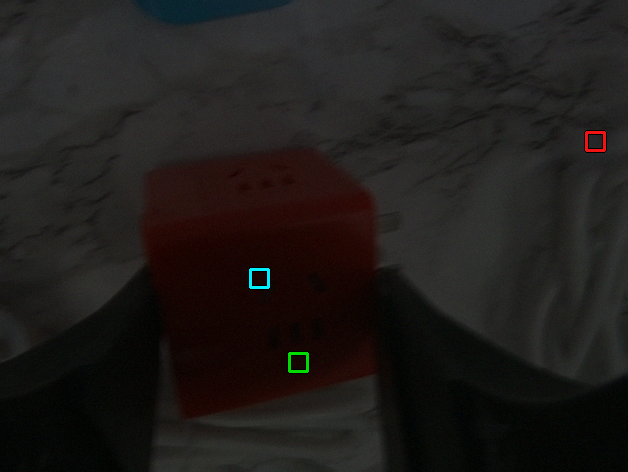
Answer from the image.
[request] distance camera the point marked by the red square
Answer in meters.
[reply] 0.218 m
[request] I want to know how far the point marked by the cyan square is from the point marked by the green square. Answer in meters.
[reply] 0.028 m
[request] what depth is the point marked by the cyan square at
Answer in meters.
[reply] 0.128 m
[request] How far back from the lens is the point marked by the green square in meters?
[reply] 0.140 m
